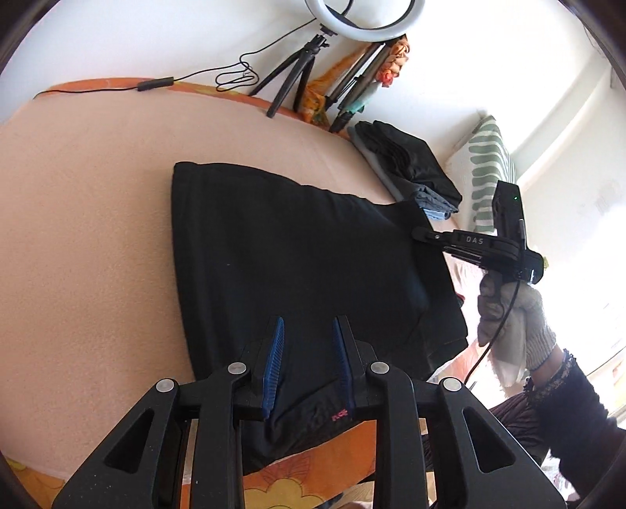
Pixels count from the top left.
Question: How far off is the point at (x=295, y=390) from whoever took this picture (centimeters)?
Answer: 14.1 cm

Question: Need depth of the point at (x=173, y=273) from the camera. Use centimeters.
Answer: 15.2 cm

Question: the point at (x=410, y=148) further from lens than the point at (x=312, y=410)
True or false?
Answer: true

